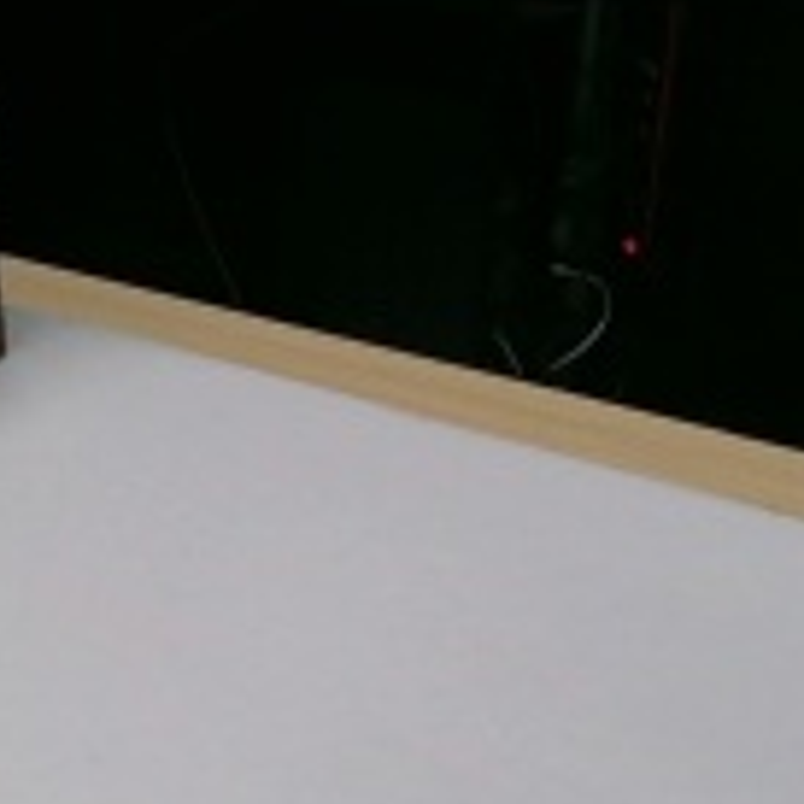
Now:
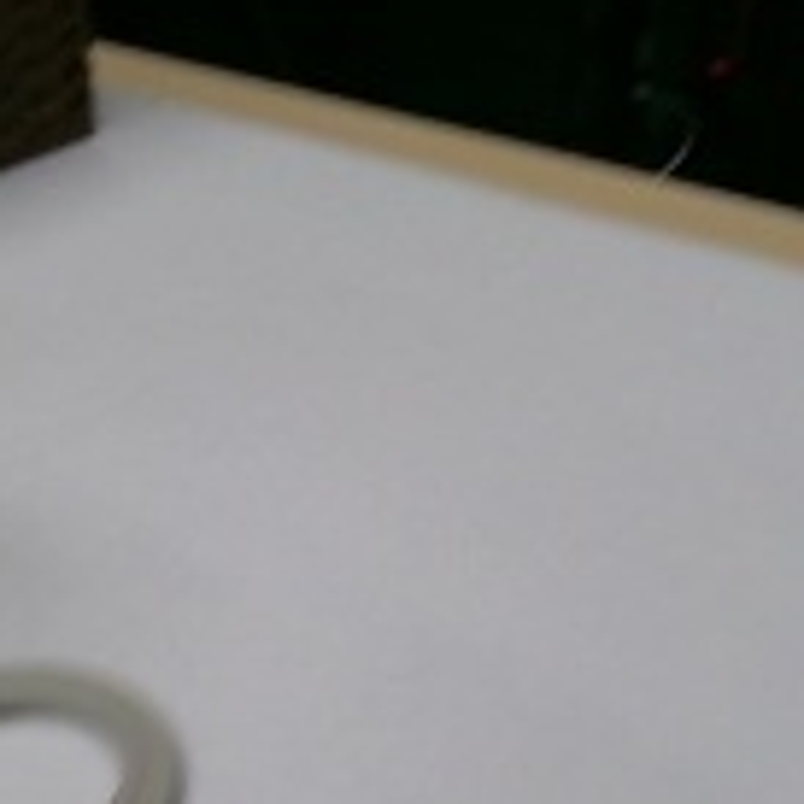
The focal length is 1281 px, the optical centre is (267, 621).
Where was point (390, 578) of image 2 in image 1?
out of view
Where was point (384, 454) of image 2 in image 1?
[267, 688]
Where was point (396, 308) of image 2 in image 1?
[286, 531]
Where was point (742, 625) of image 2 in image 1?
out of view
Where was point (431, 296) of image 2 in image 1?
[321, 519]
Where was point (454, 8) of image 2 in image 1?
[375, 202]
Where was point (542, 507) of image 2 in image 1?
[420, 741]
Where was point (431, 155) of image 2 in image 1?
[331, 368]
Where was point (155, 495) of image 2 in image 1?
[38, 738]
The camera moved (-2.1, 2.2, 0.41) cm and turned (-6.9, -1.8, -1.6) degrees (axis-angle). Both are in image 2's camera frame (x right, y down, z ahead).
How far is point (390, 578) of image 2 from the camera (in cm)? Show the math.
Same point in image 1: out of view, so can't triangulate
Depth ≈ 30.7 cm
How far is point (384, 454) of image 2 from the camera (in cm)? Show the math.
Same point in image 1: (267, 688)
Lens distortion: small
Without the rotation = (267, 688) rotated by (6.9, 1.8, 1.6) degrees = (308, 534)
Shift in y = 534 - 454 = 80 px
Pixels from centre = 534 - 621 = -87 px
Depth = (focal length * move down - pixels from centre * move ahead) / shift = (1281 * 2.2 - (-87) * 0.41) / 80 = (2818.2 - (-35.67)) / 80 = 2853.87 / 80 = 35.7 cm
